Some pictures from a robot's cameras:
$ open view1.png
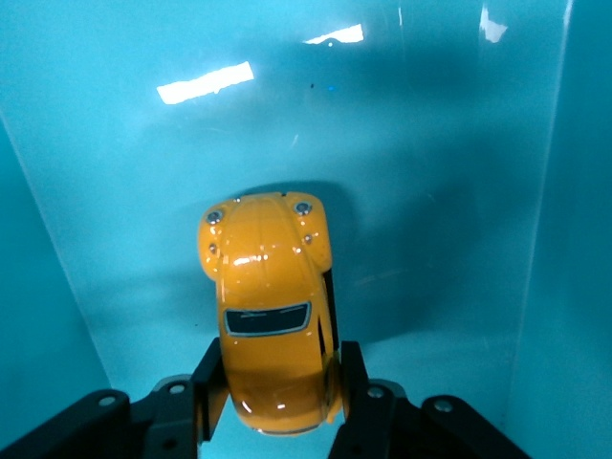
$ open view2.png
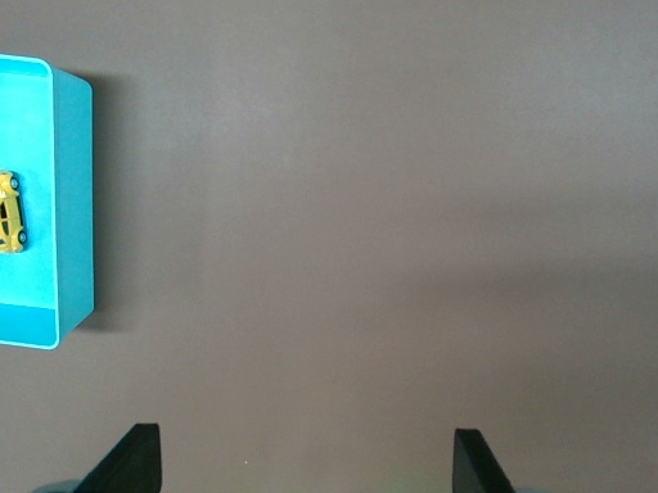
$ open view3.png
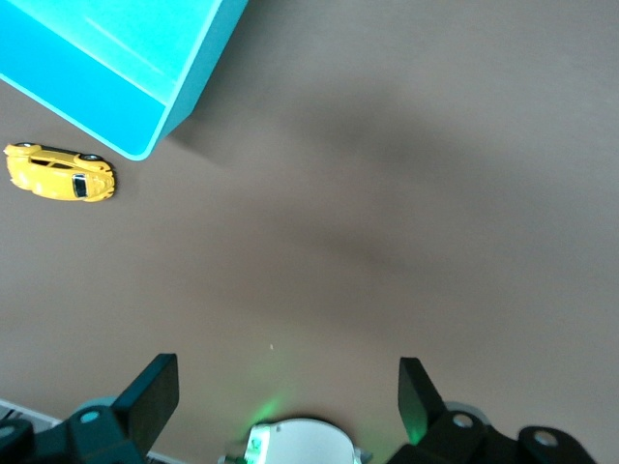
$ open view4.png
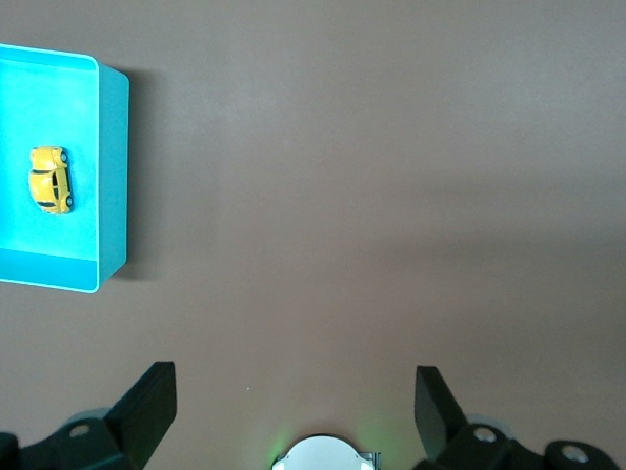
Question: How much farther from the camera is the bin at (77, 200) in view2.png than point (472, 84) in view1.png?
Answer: 47cm.

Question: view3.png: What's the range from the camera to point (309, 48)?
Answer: 32cm.

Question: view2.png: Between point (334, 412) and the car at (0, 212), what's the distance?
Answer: 50cm.

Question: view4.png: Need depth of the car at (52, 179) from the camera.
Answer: 62cm.

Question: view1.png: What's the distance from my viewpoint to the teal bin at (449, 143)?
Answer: 14cm.

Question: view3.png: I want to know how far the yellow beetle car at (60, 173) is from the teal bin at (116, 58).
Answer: 12cm.

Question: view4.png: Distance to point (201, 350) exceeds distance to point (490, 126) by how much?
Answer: 11cm.

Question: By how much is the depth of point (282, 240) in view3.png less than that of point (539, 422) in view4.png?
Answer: 31cm.

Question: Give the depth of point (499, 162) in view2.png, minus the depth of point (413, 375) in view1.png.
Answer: 42cm.

